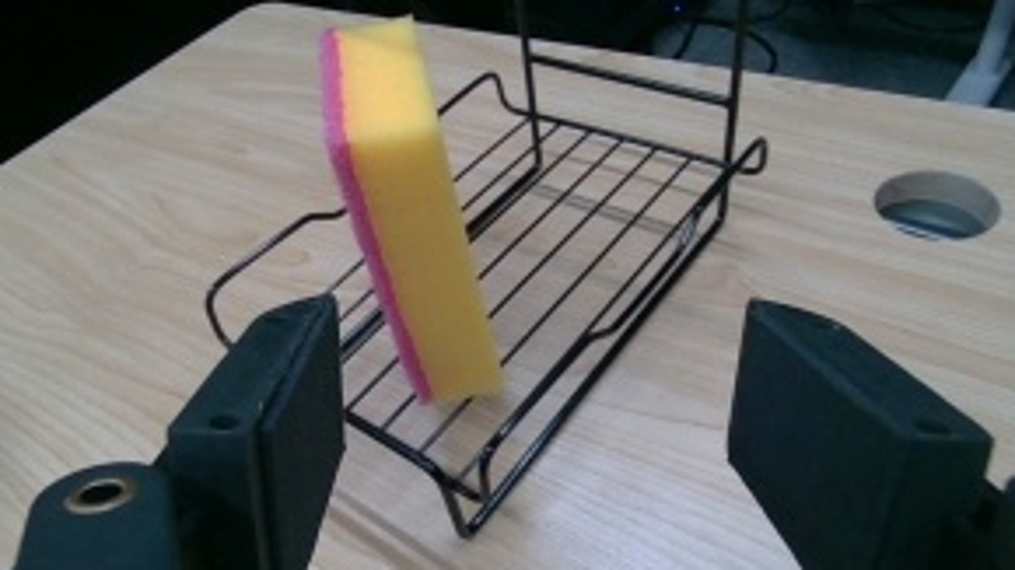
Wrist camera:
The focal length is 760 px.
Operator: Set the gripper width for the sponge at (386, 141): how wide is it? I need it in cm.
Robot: 2.8 centimeters
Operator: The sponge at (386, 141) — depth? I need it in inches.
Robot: 7.5 inches
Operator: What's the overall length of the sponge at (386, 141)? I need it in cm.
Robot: 12.1 centimeters
